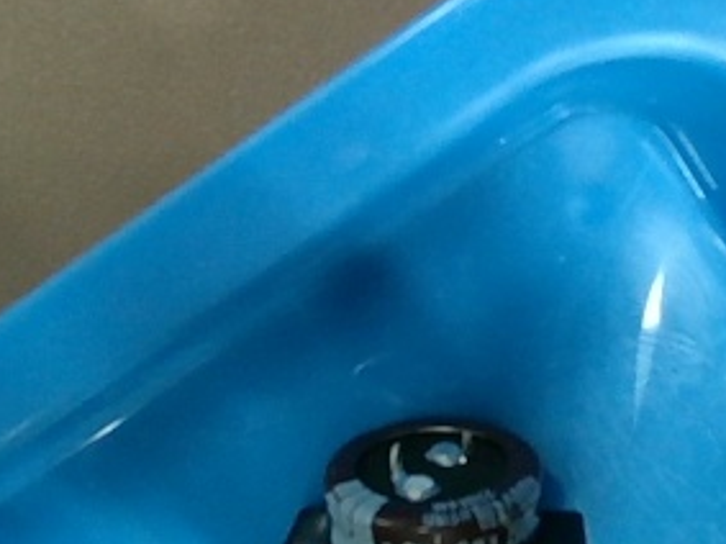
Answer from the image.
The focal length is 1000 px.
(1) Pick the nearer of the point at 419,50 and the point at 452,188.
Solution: point at 419,50
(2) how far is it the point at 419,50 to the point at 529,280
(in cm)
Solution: 5.0
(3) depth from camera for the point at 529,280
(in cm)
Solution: 14.7
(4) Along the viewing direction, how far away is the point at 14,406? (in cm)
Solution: 12.4
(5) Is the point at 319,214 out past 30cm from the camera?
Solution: no
